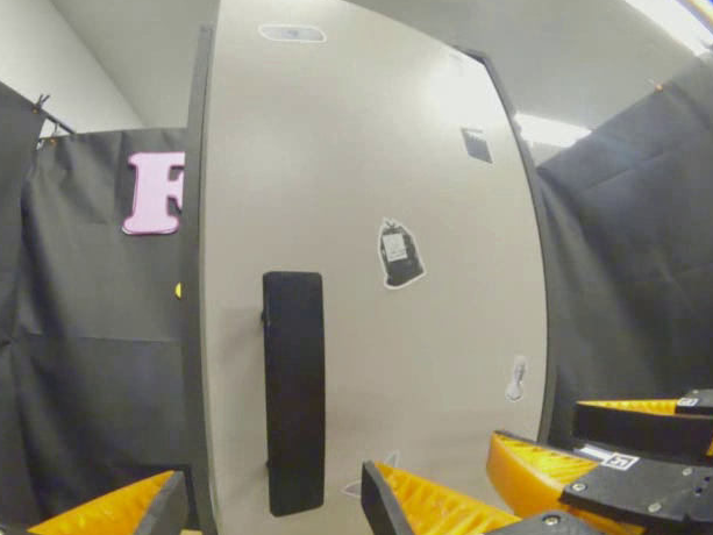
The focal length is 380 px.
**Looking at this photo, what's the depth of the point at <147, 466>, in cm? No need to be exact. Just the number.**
72

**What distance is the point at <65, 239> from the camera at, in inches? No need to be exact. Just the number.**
33

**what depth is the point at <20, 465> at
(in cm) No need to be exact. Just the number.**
53

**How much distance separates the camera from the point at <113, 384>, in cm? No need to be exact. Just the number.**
76

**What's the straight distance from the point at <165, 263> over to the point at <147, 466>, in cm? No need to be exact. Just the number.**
65

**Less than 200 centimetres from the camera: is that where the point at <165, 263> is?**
yes

